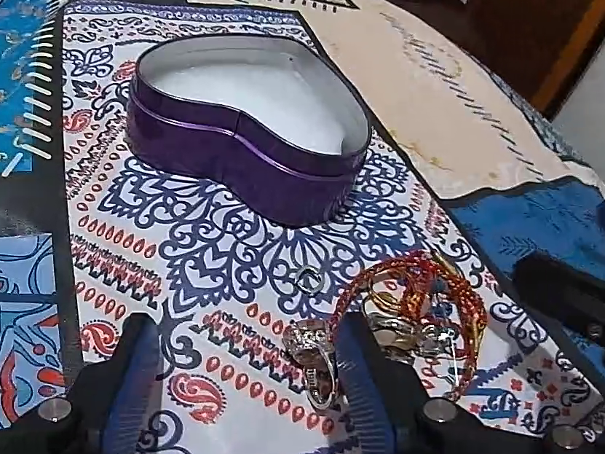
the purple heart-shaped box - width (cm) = 10.0
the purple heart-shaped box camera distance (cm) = 16.4
